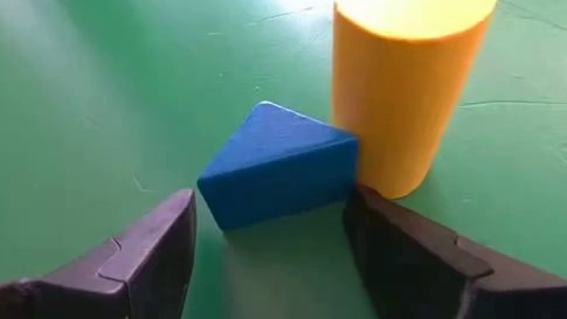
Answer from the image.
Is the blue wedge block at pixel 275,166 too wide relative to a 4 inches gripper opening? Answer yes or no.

no

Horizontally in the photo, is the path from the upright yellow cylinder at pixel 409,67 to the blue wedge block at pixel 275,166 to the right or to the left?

left

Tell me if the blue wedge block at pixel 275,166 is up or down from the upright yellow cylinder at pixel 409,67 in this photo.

down

